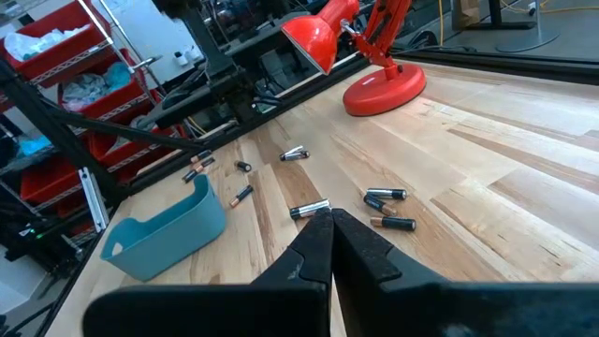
Input: quick q: the surface at column 497, row 37 farther from cam than the surface at column 38, row 287?
Output: yep
Input: Depth estimate for the surface at column 94, row 266, please.
Output: roughly 49.9 centimetres
Input: Depth difference? the surface at column 528, row 34 vs. the surface at column 390, row 18.
Output: roughly 210.4 centimetres
Input: Does the surface at column 329, row 121 fall at a range of less than 93 centimetres from the camera?
Output: yep
Input: What's the range from the camera to the surface at column 183, row 190?
Output: roughly 60.4 centimetres
